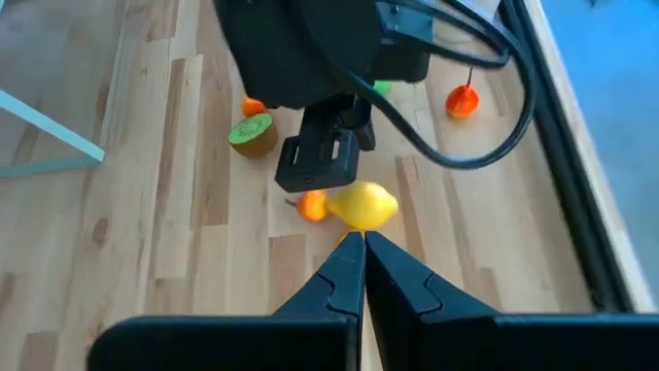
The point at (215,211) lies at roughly 35 cm from the camera.
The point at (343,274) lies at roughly 7 cm from the camera.
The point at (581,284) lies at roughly 28 cm from the camera.
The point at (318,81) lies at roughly 14 cm from the camera.
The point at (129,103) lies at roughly 42 cm from the camera.
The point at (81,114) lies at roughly 43 cm from the camera.
